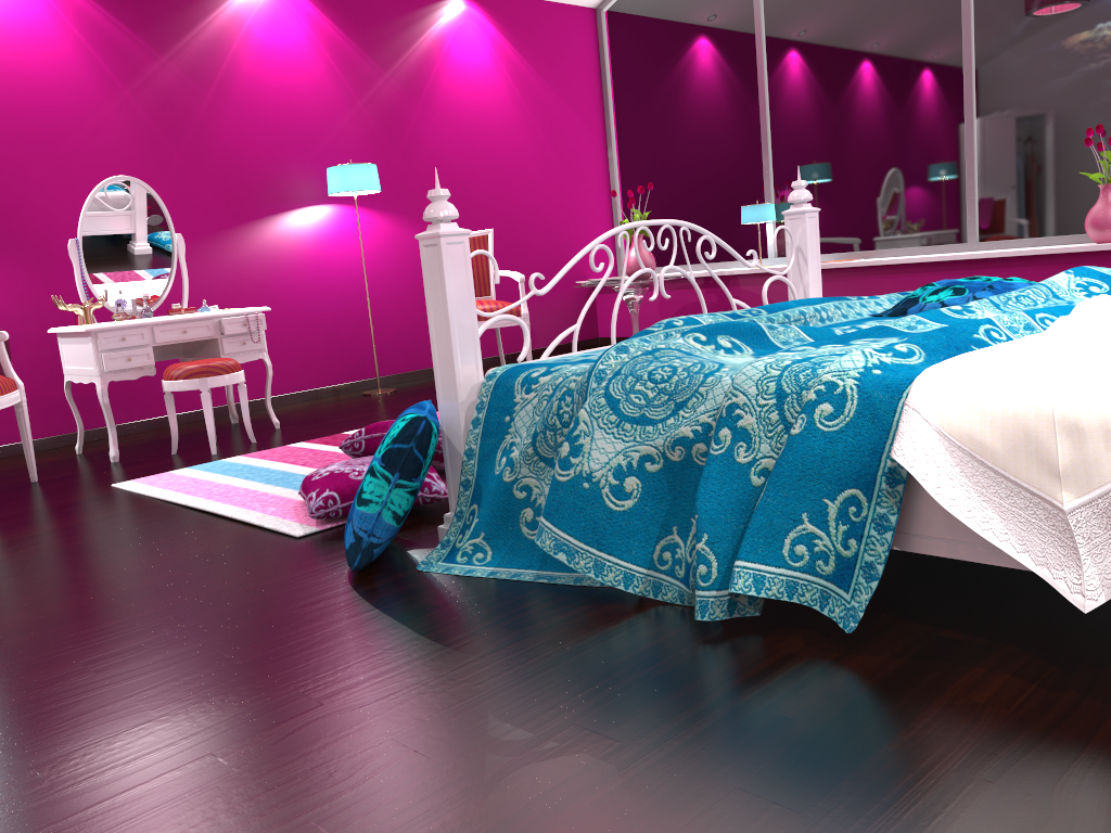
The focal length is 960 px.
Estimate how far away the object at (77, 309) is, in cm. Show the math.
Opposite edges: (50, 297), (106, 293)
True span ~ 25.7 cm
Span in the image = sqrt((106 - 50)**2 + (297 - 293)**2) = 56 px
Distance = focal length * true span / span in the image = 960 * 25.7 / 56 = 440.6 cm
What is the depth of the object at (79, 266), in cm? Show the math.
Opposite edges: (73, 238), (85, 300)
True span ~ 29.6 cm
Span in the image = sqrt((85 - 73)**2 + (300 - 238)**2) = 63 px
Distance = focal length * true span / span in the image = 960 * 29.6 / 63 = 451.0 cm
